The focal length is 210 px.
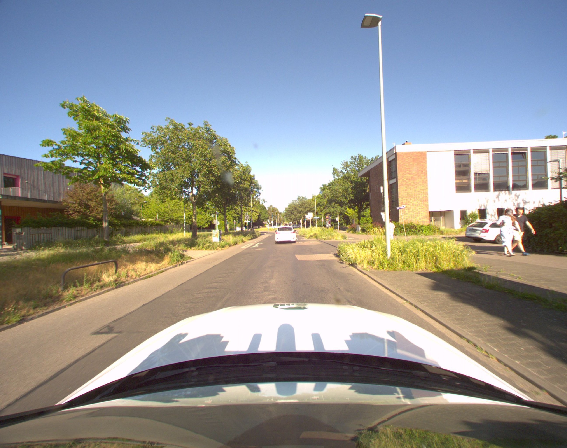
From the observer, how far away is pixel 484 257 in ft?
23.9

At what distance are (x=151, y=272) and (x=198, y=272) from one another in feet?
5.63

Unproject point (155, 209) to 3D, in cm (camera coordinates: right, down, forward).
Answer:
(-1898, -192, 3057)

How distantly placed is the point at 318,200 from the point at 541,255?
73.2m

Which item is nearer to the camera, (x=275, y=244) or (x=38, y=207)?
(x=275, y=244)

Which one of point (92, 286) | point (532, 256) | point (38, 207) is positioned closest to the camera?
point (92, 286)

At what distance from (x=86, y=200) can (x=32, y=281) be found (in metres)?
18.2

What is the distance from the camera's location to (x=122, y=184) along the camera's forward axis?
31.9ft

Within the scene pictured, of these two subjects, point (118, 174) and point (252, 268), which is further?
point (118, 174)

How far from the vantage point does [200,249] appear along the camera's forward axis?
1463 cm

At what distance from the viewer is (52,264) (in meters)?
7.52

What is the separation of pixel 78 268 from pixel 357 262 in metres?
8.68

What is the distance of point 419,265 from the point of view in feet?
20.6

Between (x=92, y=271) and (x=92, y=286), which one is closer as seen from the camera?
(x=92, y=286)

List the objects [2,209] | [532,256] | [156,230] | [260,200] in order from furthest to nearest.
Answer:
[260,200] → [156,230] → [2,209] → [532,256]

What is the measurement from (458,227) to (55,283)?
32355mm

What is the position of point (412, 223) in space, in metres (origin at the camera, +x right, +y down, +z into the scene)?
(12.02, 0.07, 20.47)

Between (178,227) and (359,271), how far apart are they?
3222cm

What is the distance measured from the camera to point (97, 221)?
18764mm

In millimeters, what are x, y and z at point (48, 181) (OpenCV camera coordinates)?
(-23467, -3991, 20832)

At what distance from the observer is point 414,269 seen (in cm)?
618

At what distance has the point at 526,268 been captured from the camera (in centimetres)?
544

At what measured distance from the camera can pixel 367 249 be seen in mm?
7373
